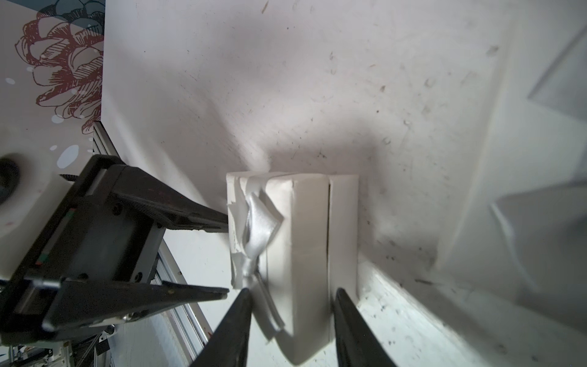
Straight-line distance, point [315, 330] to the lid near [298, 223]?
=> 1.8 inches
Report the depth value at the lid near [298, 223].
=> 3.2 inches
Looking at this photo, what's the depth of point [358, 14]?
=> 4.2 inches
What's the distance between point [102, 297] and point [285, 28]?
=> 7.1 inches
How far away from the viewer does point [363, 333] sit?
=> 2.7 inches
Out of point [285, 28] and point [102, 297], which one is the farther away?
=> point [285, 28]
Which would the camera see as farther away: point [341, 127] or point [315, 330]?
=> point [341, 127]
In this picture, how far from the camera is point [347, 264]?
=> 4.2 inches
